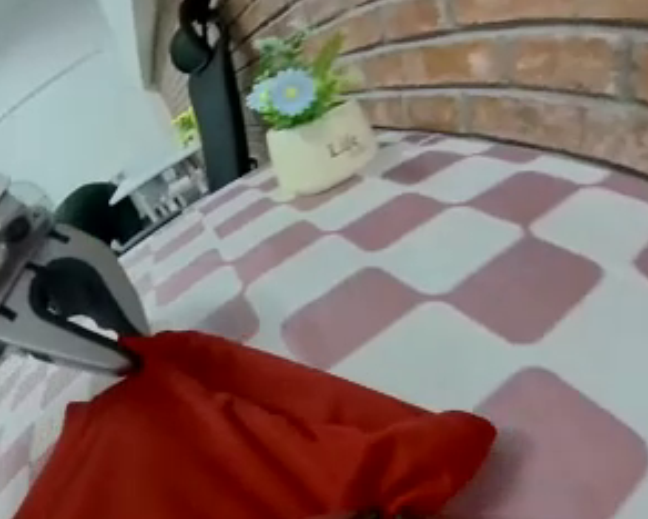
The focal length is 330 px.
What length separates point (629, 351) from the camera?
4.30 inches

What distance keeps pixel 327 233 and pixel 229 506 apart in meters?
0.23

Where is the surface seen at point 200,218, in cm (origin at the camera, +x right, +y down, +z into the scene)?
(-18.3, -6.5, 51.5)

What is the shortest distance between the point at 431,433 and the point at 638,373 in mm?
99

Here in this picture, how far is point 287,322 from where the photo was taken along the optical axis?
0.22 metres

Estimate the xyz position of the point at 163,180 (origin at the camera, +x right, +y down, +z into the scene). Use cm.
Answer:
(-75.7, -38.9, 160.6)

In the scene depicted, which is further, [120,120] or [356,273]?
[120,120]

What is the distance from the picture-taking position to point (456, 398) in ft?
0.43

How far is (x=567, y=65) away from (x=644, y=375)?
0.869 feet

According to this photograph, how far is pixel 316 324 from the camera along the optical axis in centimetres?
20.9

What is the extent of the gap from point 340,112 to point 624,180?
11.33 inches

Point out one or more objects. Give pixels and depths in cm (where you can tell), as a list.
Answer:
- cloth [227, 433]: 14.7 cm
- brick wall [622, 12]

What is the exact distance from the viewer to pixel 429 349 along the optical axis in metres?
0.16

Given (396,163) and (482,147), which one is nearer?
(482,147)

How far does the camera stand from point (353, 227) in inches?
11.66

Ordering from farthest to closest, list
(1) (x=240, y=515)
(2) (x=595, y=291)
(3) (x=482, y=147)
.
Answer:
(3) (x=482, y=147), (2) (x=595, y=291), (1) (x=240, y=515)

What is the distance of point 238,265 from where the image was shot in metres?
0.33

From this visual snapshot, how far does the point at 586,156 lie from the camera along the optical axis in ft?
0.82
